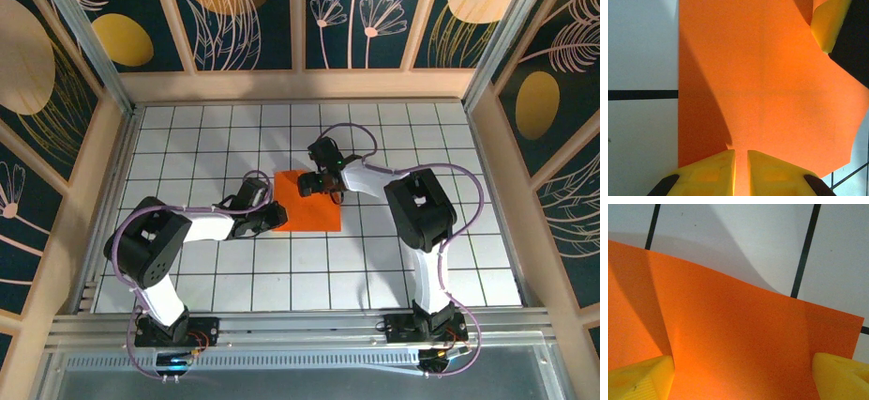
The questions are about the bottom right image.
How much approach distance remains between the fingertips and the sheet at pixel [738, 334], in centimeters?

1.1 centimeters

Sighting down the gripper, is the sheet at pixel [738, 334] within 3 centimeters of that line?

yes

